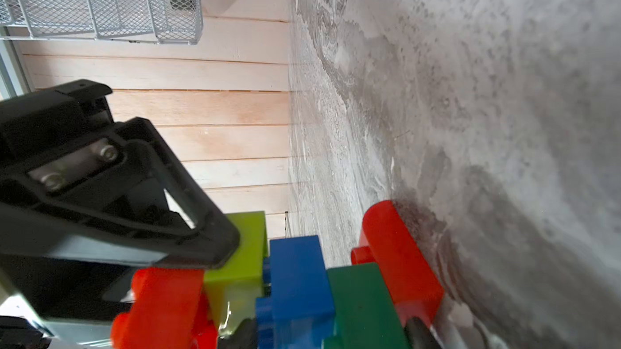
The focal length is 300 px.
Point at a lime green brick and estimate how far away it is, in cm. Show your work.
Position in the image: (231, 283)
Edge pixels: (206, 270), (261, 276)
Span in pixels = √((261 - 206)² + (276 - 270)²) = 55 px
Physical span ≈ 1.8 cm
Distance from the camera = focal length × physical span / span in pixels = 300 × 1.8 / 55 = 9.8 cm
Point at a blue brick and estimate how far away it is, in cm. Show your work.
Position in the image: (296, 312)
Edge pixels: (256, 308), (333, 301)
Span in pixels = √((333 - 256)² + (308 - 301)²) = 77 px
Physical span ≈ 2.4 cm
Distance from the camera = focal length × physical span / span in pixels = 300 × 2.4 / 77 = 9.4 cm
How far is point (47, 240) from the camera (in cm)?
9.5
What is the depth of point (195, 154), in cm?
59.3
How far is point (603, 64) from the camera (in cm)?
5.0
